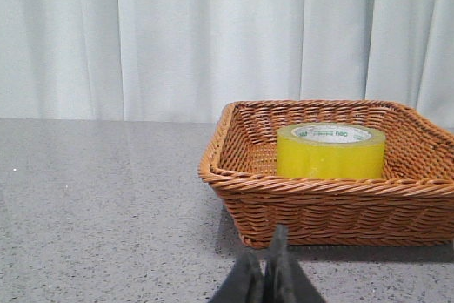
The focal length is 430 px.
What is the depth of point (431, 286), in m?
0.296
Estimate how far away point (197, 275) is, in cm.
30.3
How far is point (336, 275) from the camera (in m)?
0.305
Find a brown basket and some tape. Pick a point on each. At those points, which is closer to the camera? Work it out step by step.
Brown basket: at (440, 184), depth ≈ 29.9 cm
Tape: at (323, 151), depth ≈ 39.4 cm
Compare the depths: 29.9 < 39.4
Closer: brown basket
